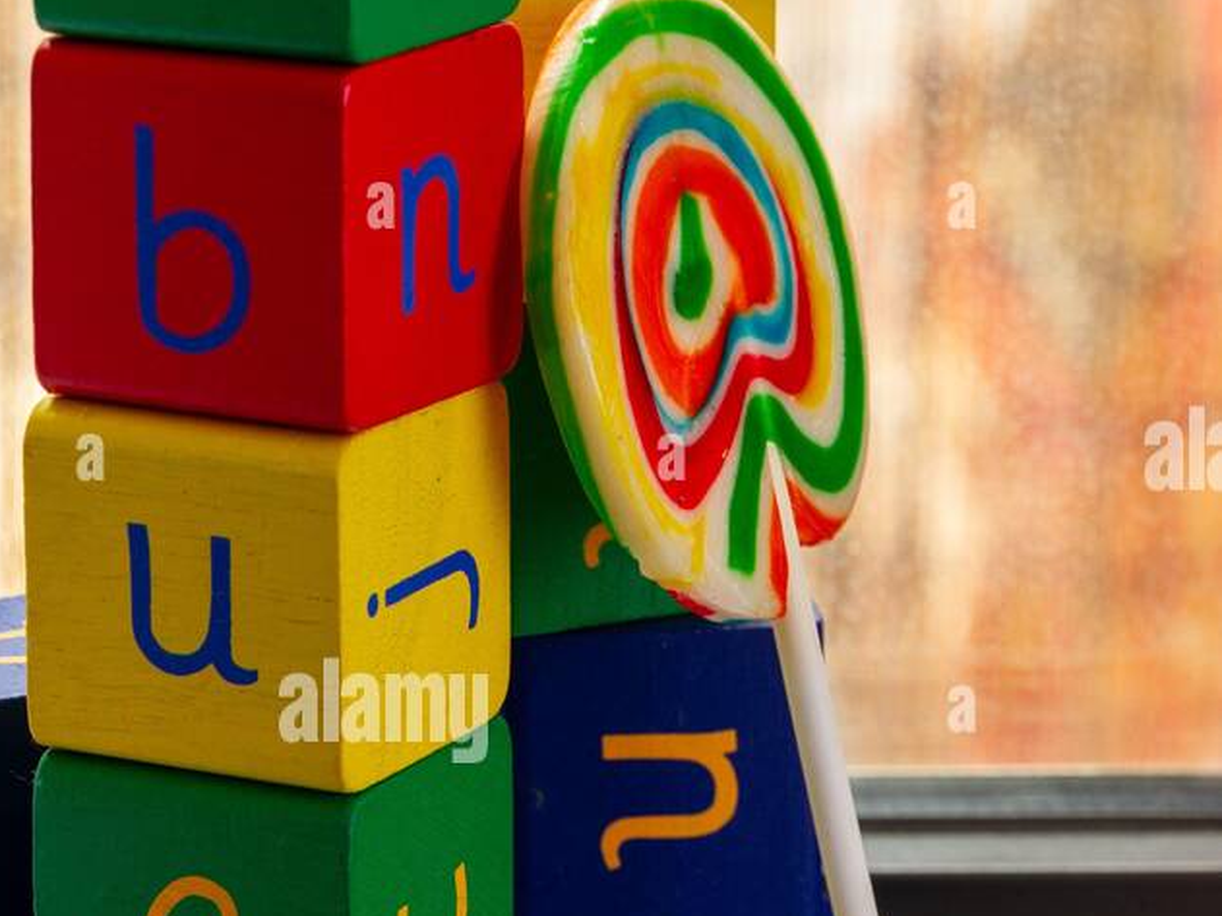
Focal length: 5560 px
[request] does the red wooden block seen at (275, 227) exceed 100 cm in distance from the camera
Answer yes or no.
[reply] no
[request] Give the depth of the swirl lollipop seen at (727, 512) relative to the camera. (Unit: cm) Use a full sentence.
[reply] Looking through the camera, the swirl lollipop seen at (727, 512) is about 56.7 cm away.
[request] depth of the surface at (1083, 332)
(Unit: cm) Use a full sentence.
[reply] Relative to the camera, the surface at (1083, 332) sits at a depth of 66.5 cm.
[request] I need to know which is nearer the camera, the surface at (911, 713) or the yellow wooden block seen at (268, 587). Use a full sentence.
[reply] Of the surface at (911, 713) and the yellow wooden block seen at (268, 587), the camera is closer to the yellow wooden block seen at (268, 587).
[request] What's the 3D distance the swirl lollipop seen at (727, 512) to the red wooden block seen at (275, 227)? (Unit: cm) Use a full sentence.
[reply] The real-world distance between the swirl lollipop seen at (727, 512) and the red wooden block seen at (275, 227) is approximately 6.9 cm.
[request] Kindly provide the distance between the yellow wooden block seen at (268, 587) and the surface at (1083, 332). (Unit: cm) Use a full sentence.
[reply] The real-world distance between the yellow wooden block seen at (268, 587) and the surface at (1083, 332) is approximately 16.9 cm.
